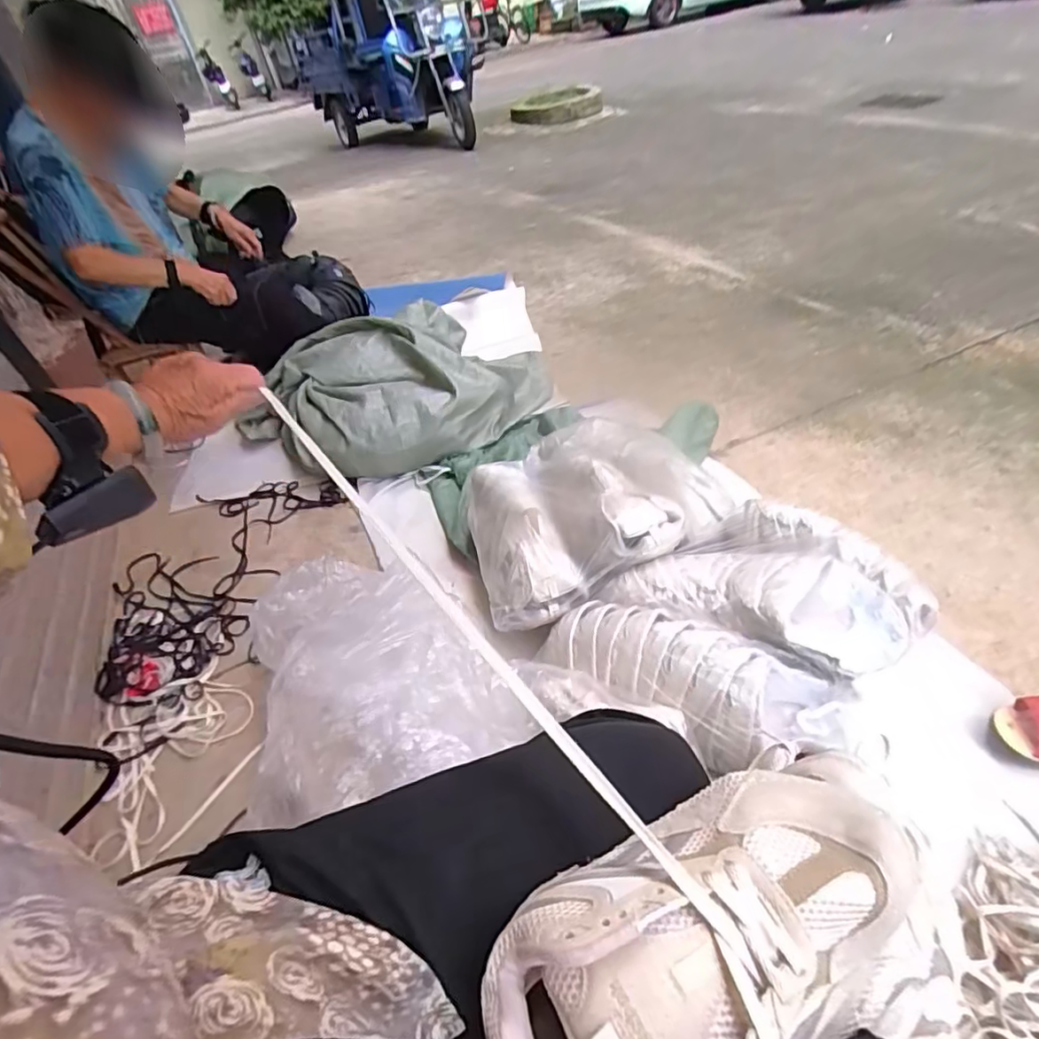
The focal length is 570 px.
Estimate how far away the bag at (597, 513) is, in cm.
100.5
